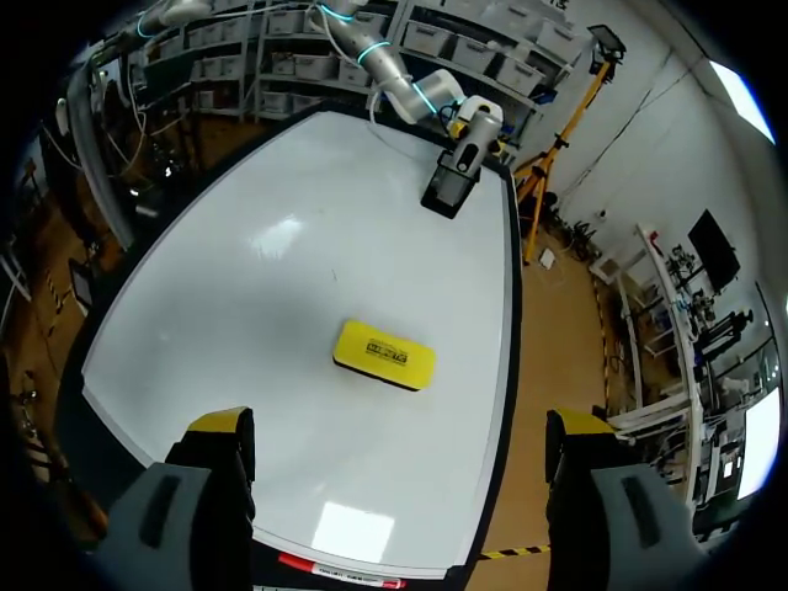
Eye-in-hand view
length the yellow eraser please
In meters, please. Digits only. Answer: 0.110
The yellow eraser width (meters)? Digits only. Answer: 0.051
